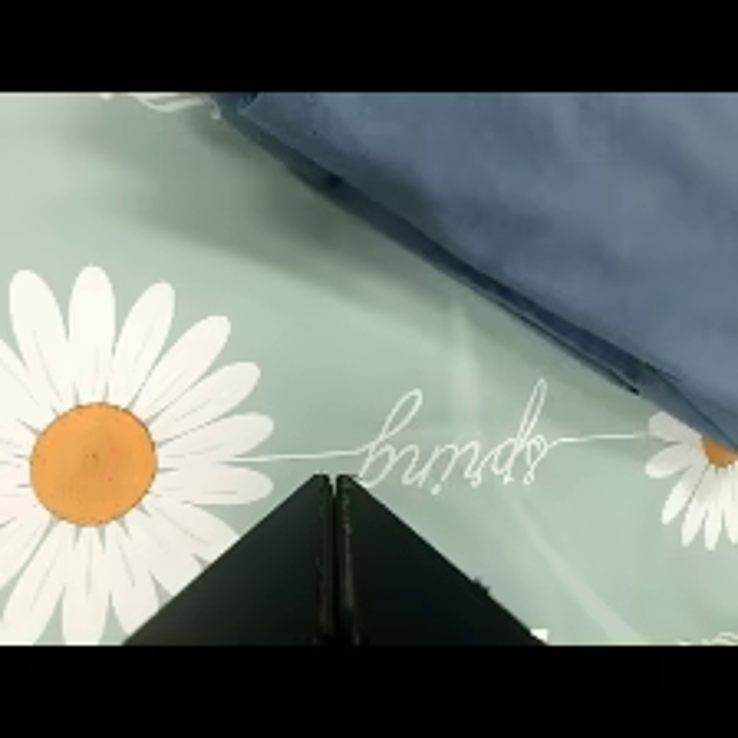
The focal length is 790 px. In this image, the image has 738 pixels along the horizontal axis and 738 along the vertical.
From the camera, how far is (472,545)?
1.051 feet

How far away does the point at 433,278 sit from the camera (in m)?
0.296

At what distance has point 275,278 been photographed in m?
0.263

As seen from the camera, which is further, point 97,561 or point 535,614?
point 535,614

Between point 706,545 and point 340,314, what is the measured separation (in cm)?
24.6

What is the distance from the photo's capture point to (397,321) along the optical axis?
0.289 meters

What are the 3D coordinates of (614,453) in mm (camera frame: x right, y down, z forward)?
(122, 32, 357)

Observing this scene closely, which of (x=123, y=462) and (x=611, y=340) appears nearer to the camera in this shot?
(x=123, y=462)

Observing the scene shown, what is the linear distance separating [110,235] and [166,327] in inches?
1.26

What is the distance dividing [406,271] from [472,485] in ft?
0.297

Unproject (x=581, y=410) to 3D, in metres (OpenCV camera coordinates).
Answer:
(0.103, 0.012, 0.343)

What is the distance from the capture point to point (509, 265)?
1.011 feet

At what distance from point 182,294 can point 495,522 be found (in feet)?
0.529

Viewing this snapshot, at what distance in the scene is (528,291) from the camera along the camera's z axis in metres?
0.316

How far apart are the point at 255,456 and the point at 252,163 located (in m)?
0.096

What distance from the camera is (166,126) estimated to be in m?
0.240

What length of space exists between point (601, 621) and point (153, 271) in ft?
0.859

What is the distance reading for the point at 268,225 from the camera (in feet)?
0.854

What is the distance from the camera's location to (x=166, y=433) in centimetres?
24.8

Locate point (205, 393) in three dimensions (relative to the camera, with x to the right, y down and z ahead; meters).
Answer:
(-0.044, 0.004, 0.254)
